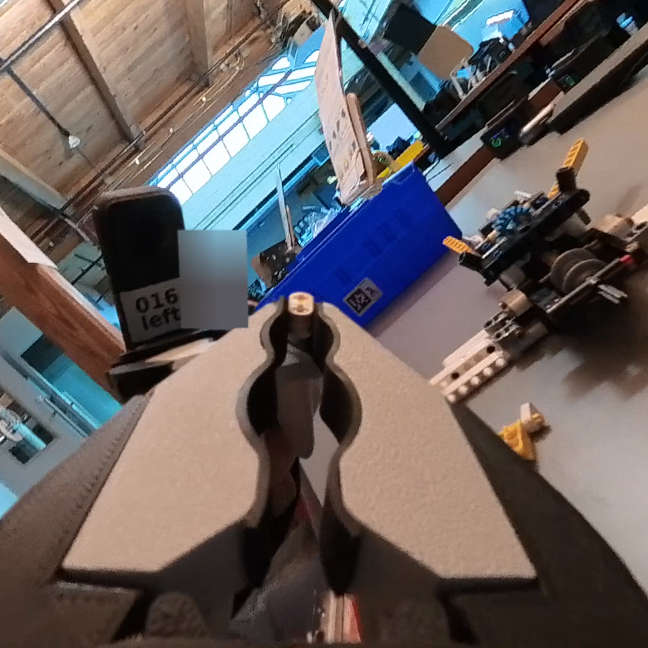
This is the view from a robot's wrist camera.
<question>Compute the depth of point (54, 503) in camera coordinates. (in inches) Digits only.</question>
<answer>2.8</answer>
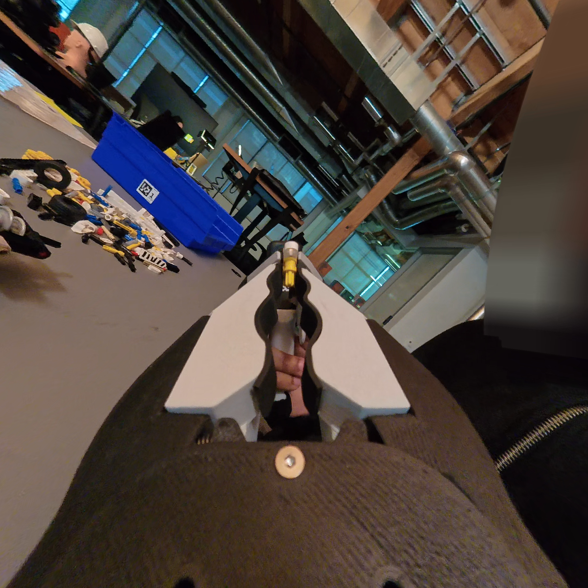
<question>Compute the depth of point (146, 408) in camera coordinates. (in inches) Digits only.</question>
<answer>2.5</answer>
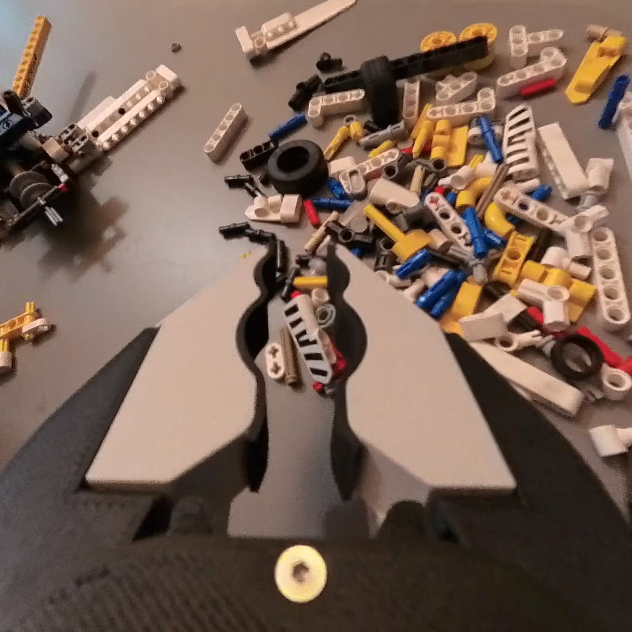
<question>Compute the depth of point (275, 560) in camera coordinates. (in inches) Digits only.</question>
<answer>2.1</answer>
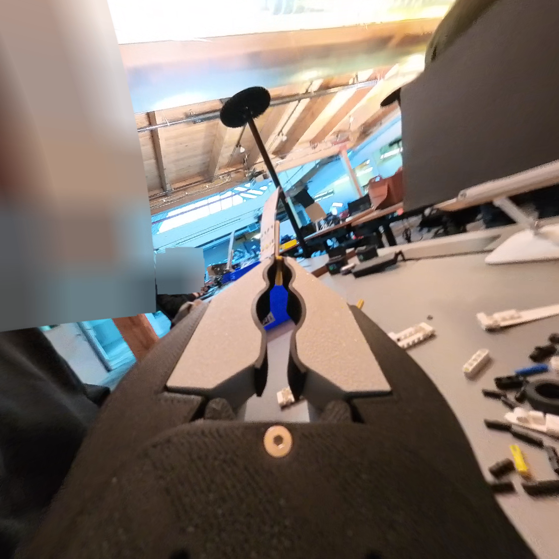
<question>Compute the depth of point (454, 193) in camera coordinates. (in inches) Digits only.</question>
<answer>17.2</answer>
